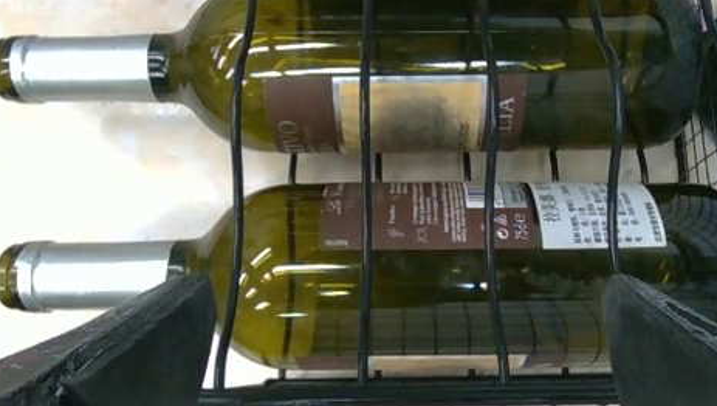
At what distance from the camera does the surface at <96, 68> appear? (Unit: inches) Answer: Maybe 11.3 inches.
Find the distance between the surface at <191, 405> and the camera. (Unit: inches) Answer: Looks like 5.5 inches.
If you measured straight from the surface at <95, 87> to the surface at <525, 270> with a ruler, what would you get? (Unit: inches) Answer: They're about 7.6 inches apart.
depth of the surface at <525, 270>
(Unit: inches) Answer: Roughly 9.4 inches from the viewpoint.
what depth is the surface at <146, 144> at
(Unit: inches) Answer: That's 13.6 inches.
